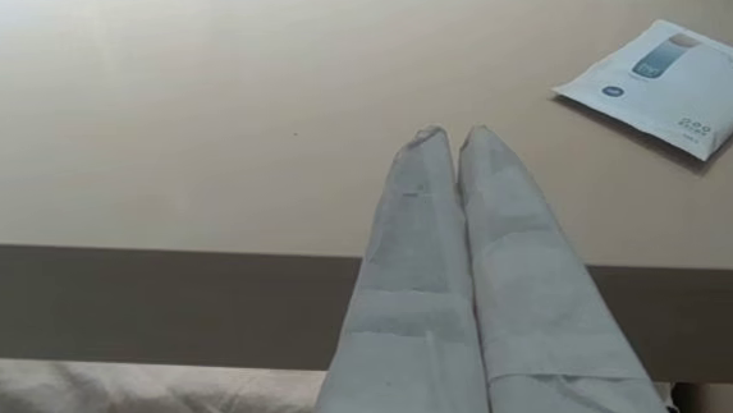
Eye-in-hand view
**Question:** Is the surface at (x=587, y=128) further back in the scene than the surface at (x=165, y=409)?
[A] Yes
[B] No
**Answer:** [B]

**Question:** When you look at this picture and think about how far things are from the camera, which would you say is nearer, the surface at (x=481, y=30) or the surface at (x=110, y=285)?
[A] the surface at (x=481, y=30)
[B] the surface at (x=110, y=285)
**Answer:** [B]

**Question:** Say the depth of the surface at (x=601, y=92).
[A] 12 inches
[B] 5 inches
[C] 8 inches
[D] 20 inches
**Answer:** [D]

**Question:** Tell me how far into the scene the surface at (x=124, y=65) sits, measured from the camera.
[A] 21 inches
[B] 63 inches
[C] 36 inches
**Answer:** [A]

**Question:** distance camera the surface at (x=578, y=37)
[A] 22 inches
[B] 41 inches
**Answer:** [A]

